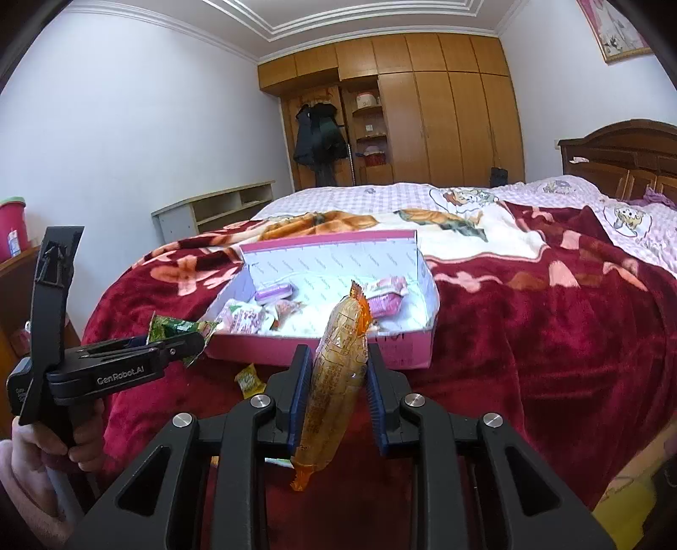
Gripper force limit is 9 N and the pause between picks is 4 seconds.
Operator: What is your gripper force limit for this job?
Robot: 9 N
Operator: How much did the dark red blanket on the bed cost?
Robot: I can't tell what the blanket cost from a photo.
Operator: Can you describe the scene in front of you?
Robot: I'm in a bedroom, facing a bed covered with a dark red patterned blanket, with an open pink and white box of small packets on it. A long wrapped item is between my gripper's jaws, and another hand-held gripper is on the left. Tall wooden cupboards stand at the back, with dark clothing hanging near them.
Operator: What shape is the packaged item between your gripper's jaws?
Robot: Long and narrow
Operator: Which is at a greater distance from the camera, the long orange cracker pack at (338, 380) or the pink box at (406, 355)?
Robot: The pink box
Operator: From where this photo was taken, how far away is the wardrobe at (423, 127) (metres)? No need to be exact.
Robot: 2.38 m
